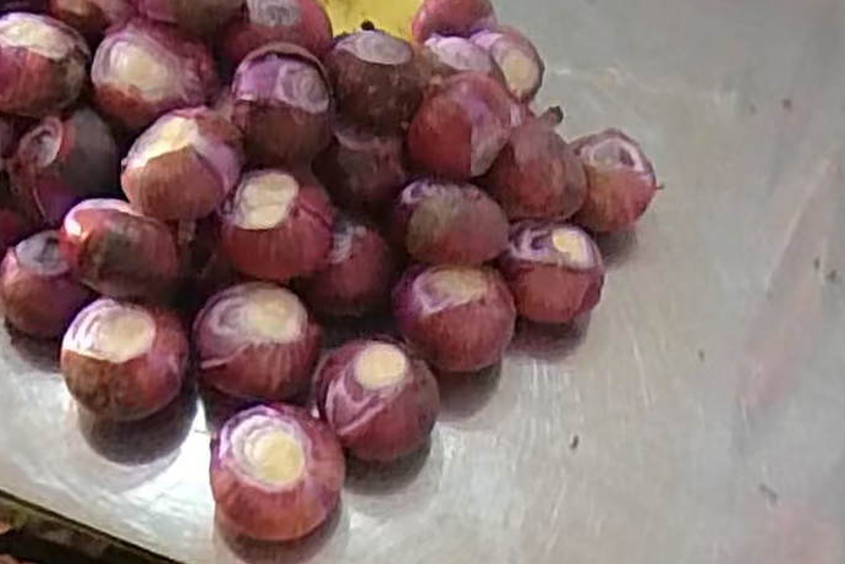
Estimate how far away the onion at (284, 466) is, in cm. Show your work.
Edge pixels: (278, 405), (278, 545)
Actual size ≈ 5.7 cm
Size in the image = 545 - 405 = 140 px
Focal length ≈ 950 px
Depth = focal length * actual size / size in the image = 950 * 5.7 / 140 = 38.7 cm
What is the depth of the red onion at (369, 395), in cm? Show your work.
Edge pixels: (376, 338), (376, 467)
Actual size ≈ 5.6 cm
Size in the image = 467 - 338 = 129 px
Depth = focal length * actual size / size in the image = 950 * 5.6 / 129 = 41.2 cm
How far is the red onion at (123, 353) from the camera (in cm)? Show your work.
Edge pixels: (58, 358), (189, 358)
Actual size ≈ 5.7 cm
Size in the image = 189 - 58 = 131 px
Depth = focal length * actual size / size in the image = 950 * 5.7 / 131 = 41.3 cm
